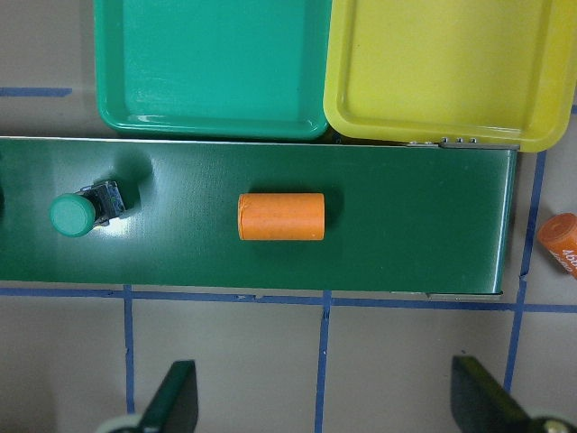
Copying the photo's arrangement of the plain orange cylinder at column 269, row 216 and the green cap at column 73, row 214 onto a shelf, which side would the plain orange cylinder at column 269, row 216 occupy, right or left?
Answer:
Right
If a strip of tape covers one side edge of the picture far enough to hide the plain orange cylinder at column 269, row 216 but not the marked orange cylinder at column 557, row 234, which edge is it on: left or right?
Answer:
Left
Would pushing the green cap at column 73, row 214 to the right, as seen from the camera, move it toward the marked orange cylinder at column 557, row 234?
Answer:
Yes
